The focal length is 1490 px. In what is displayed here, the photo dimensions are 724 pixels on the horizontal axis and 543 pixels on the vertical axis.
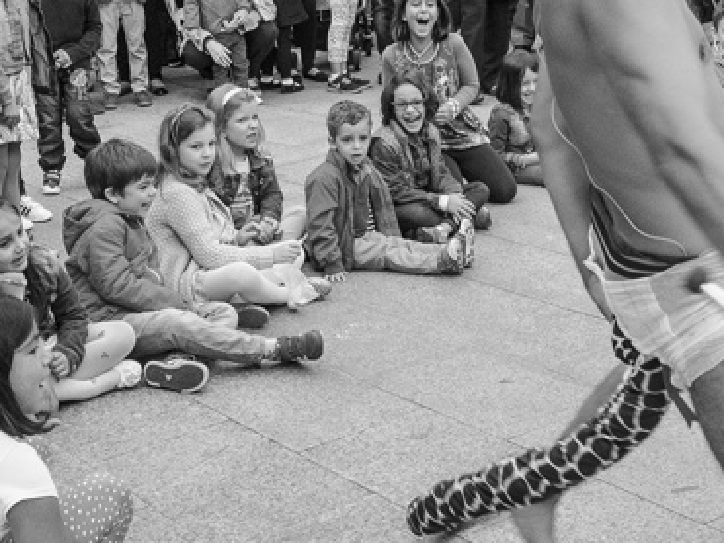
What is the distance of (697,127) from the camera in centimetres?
236

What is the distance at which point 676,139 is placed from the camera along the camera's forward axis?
2366 mm

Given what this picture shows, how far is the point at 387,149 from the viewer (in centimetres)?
668

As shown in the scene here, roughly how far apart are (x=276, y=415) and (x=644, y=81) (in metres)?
2.63

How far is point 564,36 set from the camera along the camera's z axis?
2.55 meters

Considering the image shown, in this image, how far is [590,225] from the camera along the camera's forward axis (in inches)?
111

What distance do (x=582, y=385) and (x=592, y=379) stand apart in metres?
0.07

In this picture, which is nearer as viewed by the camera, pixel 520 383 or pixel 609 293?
pixel 609 293

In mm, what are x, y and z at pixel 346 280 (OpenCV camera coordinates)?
(-65, 34, 6236)

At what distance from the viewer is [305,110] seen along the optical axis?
9769 millimetres

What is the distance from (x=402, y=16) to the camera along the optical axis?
7609 millimetres

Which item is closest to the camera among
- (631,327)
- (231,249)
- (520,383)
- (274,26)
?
(631,327)

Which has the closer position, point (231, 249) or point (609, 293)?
point (609, 293)

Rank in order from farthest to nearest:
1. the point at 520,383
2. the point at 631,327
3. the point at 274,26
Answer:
the point at 274,26, the point at 520,383, the point at 631,327

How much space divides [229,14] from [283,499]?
6.05m

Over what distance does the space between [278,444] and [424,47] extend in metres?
3.54

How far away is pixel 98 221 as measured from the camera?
5.43m

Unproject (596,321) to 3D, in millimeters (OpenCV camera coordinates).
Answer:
(867, 181, 5535)

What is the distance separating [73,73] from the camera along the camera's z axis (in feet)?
25.5

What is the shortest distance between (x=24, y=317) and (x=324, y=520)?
4.18ft

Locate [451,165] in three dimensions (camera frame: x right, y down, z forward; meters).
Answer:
(0.43, -0.51, 7.07)

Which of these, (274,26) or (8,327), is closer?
(8,327)

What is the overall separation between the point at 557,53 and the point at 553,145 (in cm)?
38
